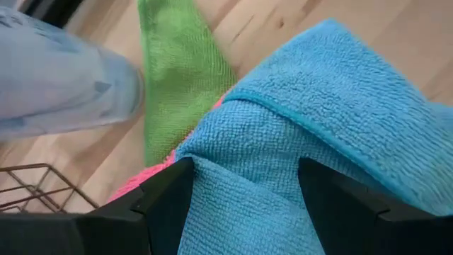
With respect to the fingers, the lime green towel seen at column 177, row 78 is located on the left.
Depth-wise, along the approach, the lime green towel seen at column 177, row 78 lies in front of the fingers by 6.2 centimeters.
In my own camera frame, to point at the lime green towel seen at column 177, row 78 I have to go up.
